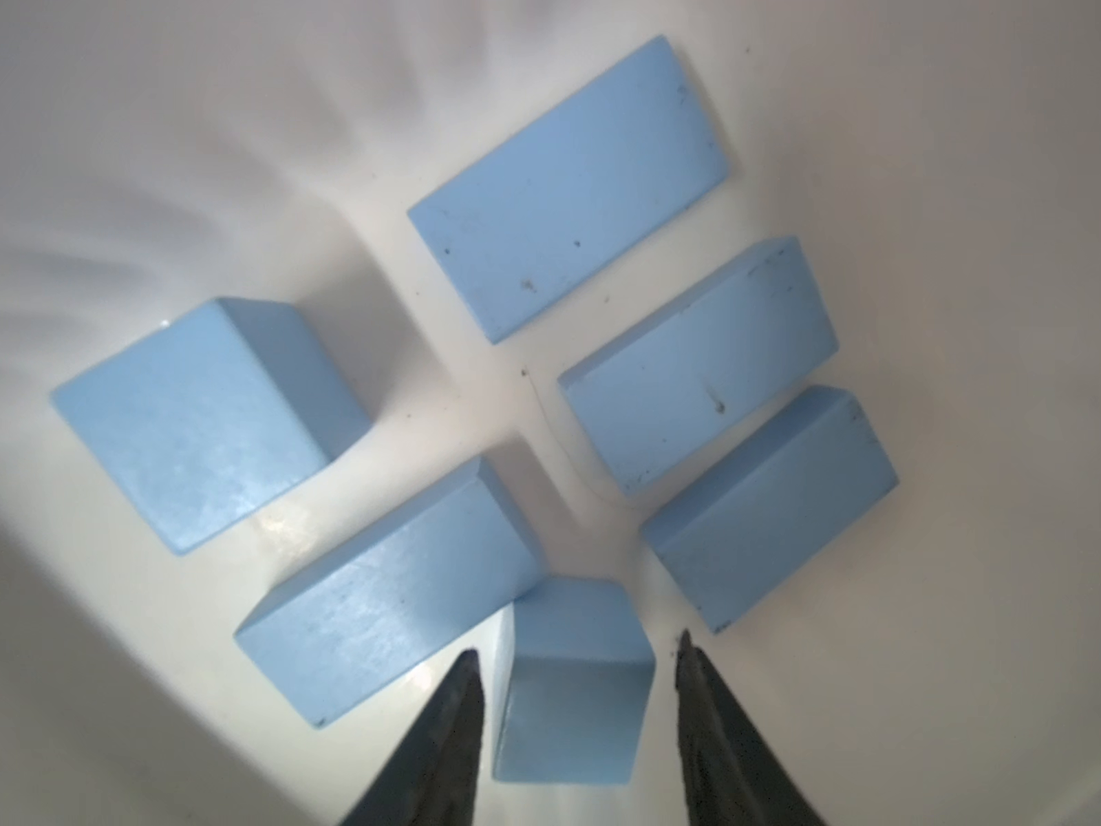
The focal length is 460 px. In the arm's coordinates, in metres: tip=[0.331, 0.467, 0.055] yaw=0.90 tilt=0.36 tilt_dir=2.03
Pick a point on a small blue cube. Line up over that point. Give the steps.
Small blue cube: pixel (576, 700)
Where the gripper would land: (585, 673)
Error right in the image ≈ -0.003 m
Error up in the image ≈ -0.001 m
Image right, in the arm's axes = (cos(yaw), sin(yaw)) = (cos(0.90), sin(0.90)) = (0.622, 0.783)
Image up, in the arm's axes = (-sin(yaw), cos(yaw)) = (-0.783, 0.622)
Move = error right × image right + error up × image up = -0.003 × (0.622, 0.783) + (-0.001) × (-0.783, 0.622) = (-0.001, -0.003) m
Target = tip + move = (0.331, 0.467) + (-0.001, -0.003) = (0.330, 0.464) m
Length of the move = √((-0.001)² + (-0.003)²) = 0.003 m
Lined up already (within 0.02 m)? 0.003 < 0.02, so yes
